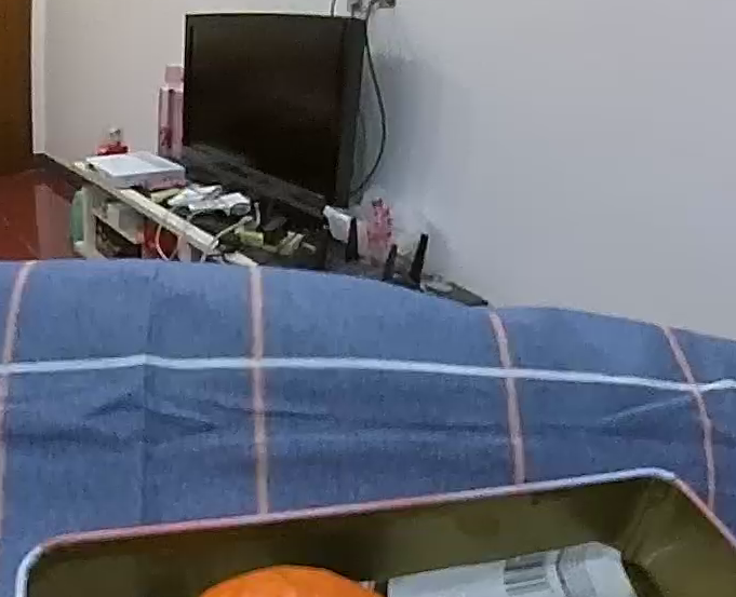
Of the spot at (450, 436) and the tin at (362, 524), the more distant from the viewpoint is the spot at (450, 436).
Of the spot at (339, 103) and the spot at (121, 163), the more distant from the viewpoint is the spot at (121, 163).
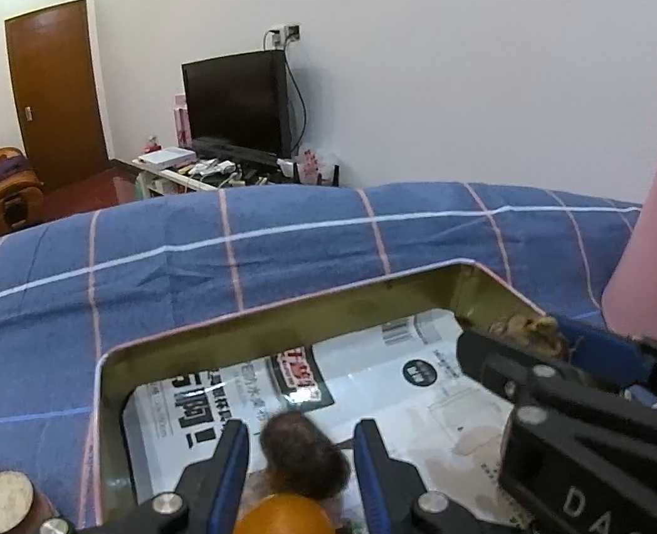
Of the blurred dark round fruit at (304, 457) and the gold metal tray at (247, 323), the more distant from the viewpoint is the gold metal tray.
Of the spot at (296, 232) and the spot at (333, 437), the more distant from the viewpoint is the spot at (296, 232).
